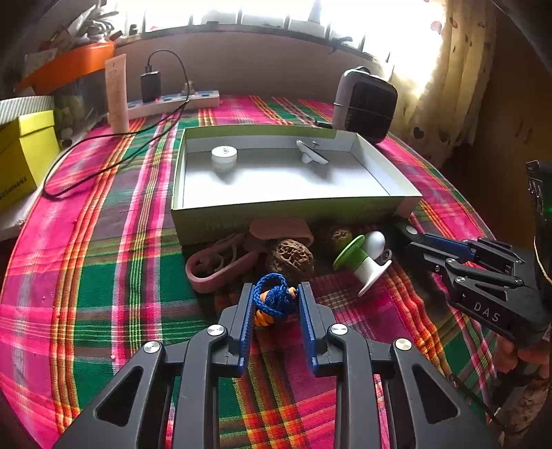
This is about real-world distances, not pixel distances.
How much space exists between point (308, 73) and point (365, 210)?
0.586 m

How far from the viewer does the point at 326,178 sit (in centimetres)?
23.5

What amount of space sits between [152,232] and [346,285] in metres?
0.156

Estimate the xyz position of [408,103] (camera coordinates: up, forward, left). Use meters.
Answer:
(0.503, 0.584, -0.511)

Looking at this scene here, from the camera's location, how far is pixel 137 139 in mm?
253

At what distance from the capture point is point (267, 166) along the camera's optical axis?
23.0 centimetres

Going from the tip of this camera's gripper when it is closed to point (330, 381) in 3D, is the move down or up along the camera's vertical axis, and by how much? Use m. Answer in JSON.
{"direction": "down", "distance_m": 0.052}

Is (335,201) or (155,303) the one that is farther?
(335,201)

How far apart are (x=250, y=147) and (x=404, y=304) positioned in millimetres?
239

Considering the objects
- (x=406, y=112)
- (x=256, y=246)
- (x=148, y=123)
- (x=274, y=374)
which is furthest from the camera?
(x=406, y=112)

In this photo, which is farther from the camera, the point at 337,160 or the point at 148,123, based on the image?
the point at 148,123

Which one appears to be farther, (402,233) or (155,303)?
(402,233)

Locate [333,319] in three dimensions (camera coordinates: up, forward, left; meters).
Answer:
(-0.037, 0.084, -0.025)

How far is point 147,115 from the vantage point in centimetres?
32.7

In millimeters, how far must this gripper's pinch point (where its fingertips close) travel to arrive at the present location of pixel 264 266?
23

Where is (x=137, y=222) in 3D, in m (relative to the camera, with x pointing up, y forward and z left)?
(0.010, 0.155, 0.119)

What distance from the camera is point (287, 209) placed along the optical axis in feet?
0.482

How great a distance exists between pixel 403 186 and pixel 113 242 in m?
0.298

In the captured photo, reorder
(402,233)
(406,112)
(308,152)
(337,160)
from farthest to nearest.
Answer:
(406,112), (337,160), (308,152), (402,233)

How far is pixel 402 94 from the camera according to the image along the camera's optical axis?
21.90 inches

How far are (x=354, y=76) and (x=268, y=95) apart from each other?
0.356 metres

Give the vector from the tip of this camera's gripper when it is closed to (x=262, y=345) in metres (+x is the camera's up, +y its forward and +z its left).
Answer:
(-0.030, -0.018, 0.008)

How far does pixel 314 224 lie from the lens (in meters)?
0.167

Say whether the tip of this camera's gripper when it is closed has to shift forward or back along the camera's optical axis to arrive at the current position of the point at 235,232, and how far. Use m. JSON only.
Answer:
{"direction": "forward", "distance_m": 0.021}

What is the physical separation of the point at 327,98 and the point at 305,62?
15.0 centimetres

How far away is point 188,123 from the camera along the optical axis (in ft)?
0.978

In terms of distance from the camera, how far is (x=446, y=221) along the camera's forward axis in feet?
0.769
